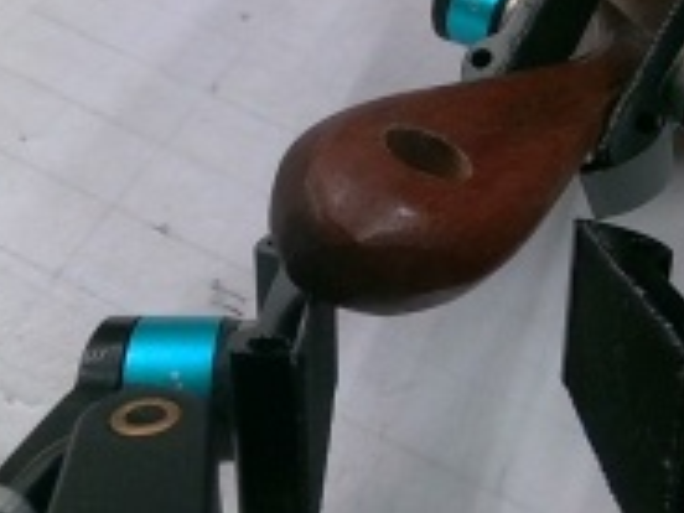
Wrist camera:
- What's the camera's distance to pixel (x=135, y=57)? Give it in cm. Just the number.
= 19.7
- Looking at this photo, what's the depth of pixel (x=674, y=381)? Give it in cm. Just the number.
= 7.2
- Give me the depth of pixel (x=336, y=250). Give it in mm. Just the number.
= 72
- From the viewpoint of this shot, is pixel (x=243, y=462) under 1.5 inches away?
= No.
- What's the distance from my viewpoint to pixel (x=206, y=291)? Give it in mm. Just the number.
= 166
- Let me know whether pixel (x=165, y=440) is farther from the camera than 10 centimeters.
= No.
